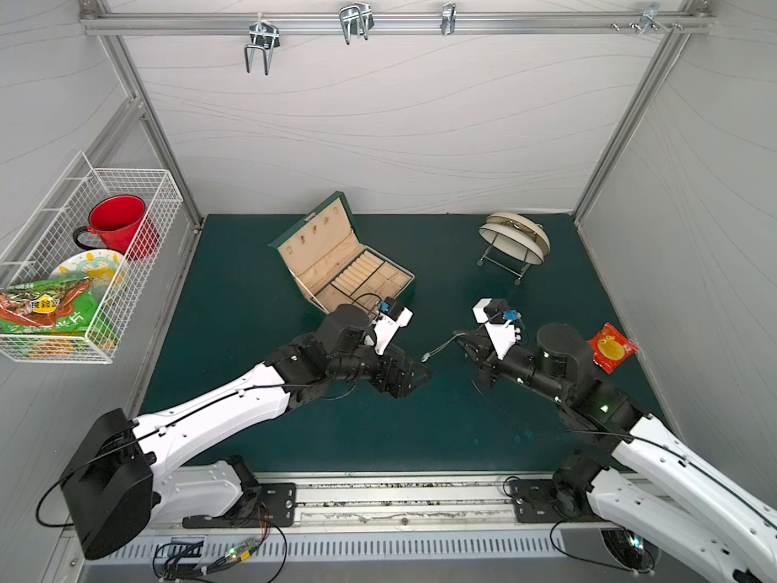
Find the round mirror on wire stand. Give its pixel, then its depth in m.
(517, 243), 0.945 m
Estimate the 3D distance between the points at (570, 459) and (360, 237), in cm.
67.1
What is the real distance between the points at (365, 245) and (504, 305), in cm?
53.2
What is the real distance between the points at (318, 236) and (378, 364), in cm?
41.3
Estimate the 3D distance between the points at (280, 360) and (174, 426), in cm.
15.9
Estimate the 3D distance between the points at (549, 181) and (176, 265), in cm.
111.6
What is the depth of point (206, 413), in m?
0.474
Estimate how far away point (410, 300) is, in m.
1.059
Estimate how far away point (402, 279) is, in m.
1.041
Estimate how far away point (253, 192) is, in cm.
119.9
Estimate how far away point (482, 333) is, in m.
0.685
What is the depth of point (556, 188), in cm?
121.4
